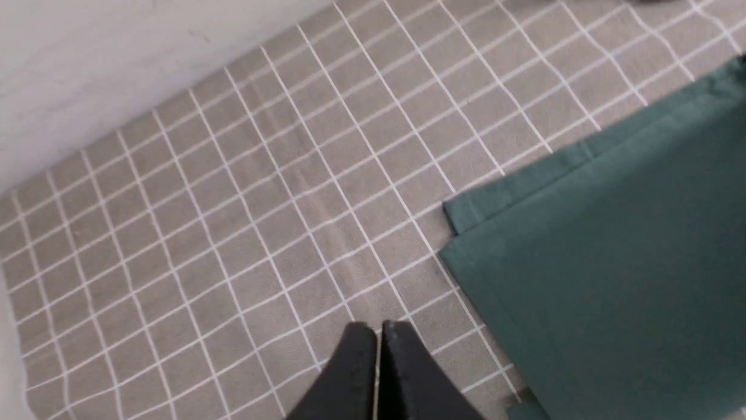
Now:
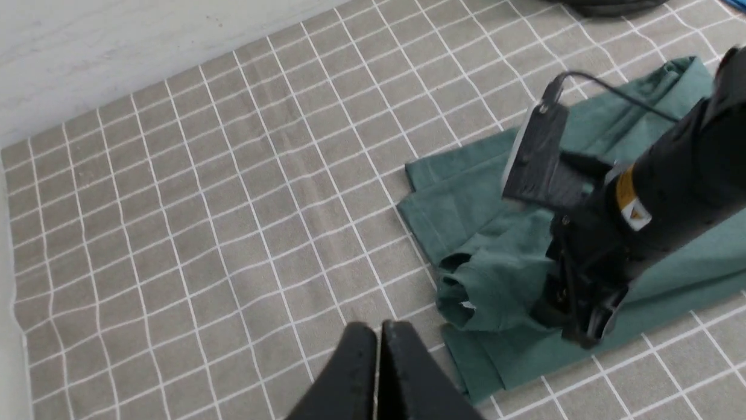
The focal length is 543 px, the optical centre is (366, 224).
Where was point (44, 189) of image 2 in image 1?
[40, 253]
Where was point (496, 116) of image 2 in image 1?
[541, 134]
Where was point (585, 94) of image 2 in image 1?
[644, 99]
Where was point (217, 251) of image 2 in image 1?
[240, 319]
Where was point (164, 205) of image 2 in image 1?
[174, 266]
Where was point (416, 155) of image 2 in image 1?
[452, 189]
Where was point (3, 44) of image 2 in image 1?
out of view
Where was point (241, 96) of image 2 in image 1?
[243, 125]
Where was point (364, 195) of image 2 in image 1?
[398, 242]
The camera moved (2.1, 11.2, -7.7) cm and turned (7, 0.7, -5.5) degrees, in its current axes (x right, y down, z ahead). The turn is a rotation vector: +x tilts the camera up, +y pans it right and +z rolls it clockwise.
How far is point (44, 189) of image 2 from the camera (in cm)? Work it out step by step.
In image 1: (40, 253)
Lens distortion: small
Without the rotation = (40, 253) rotated by (-7, -0.7, 5.5) degrees = (23, 288)
Disparity in y = 288 - 189 = 99 px
Pixels from centre = 288 - 224 = 64 px
Depth = (focal length · move down - pixels from centre · move ahead) / disparity = (543 · 11.2 - 64 · (-7.7)) / 99 = (6081.6 - (-492.8)) / 99 = 6574.4 / 99 = 66.4 cm
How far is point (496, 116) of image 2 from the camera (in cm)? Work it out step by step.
In image 1: (541, 134)
Lens distortion: small
Without the rotation = (541, 134) rotated by (-7, -0.7, 5.5) degrees = (536, 218)
Disparity in y = 218 - 116 = 102 px
Pixels from centre = 218 - 224 = -6 px
Depth = (focal length · move down - pixels from centre · move ahead) / disparity = (543 · 11.2 - (-6) · (-7.7)) / 102 = (6081.6 - 46.2) / 102 = 6035.4 / 102 = 59.2 cm
